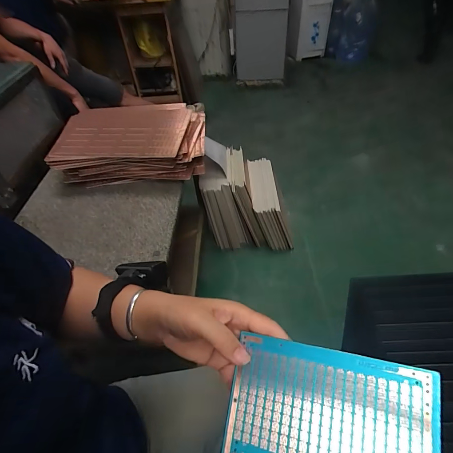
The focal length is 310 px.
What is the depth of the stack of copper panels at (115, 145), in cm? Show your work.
Endpoints: (45, 157), (205, 145)
Physical size ≈ 46.2 cm
Apparent size = √((205 - 45)² + (157 - 145)²) = 160 px
Distance from the camera = focal length · physical size / apparent size = 310 · 46.2 / 160 = 89.5 cm
